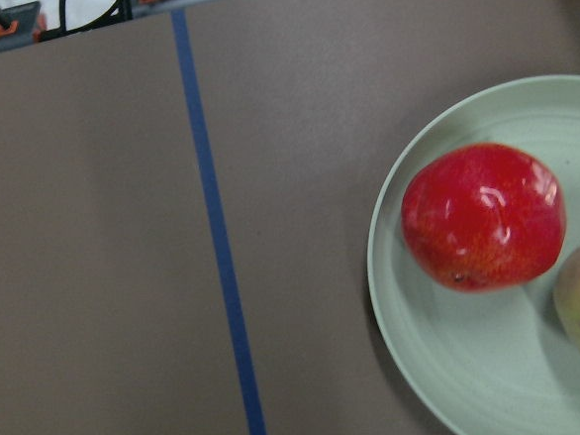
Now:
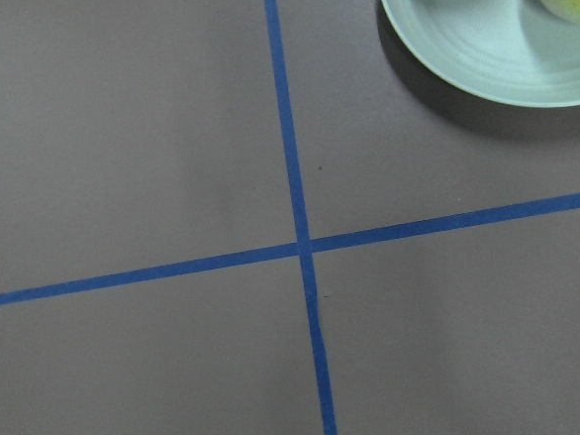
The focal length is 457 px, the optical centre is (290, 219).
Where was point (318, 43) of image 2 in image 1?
[294, 350]
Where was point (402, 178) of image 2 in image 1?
out of view
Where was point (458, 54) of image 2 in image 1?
[475, 390]
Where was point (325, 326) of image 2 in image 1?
out of view
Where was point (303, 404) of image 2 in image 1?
out of view
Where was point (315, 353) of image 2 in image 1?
out of view
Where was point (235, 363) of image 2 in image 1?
out of view
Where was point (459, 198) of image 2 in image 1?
out of view
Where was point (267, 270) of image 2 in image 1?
out of view
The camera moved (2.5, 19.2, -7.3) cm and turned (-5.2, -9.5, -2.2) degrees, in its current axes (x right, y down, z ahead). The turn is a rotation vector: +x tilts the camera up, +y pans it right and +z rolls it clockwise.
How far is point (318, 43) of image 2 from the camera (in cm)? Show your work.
Same point in image 1: (294, 350)
Lens distortion: small
Without the rotation = (294, 350) rotated by (5.2, 9.5, 2.2) degrees = (365, 309)
Disparity in y = 309 - 43 = 266 px
Pixels from centre = 309 - 219 = 90 px
Depth = (focal length · move down - pixels from centre · move ahead) / disparity = (457 · 19.2 - 90 · (-7.3)) / 266 = (8774.4 - (-657)) / 266 = 9431.4 / 266 = 35.5 cm
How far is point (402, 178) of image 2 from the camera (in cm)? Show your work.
Same point in image 1: out of view, so can't triangulate
Estimated depth ≈ 33.5 cm
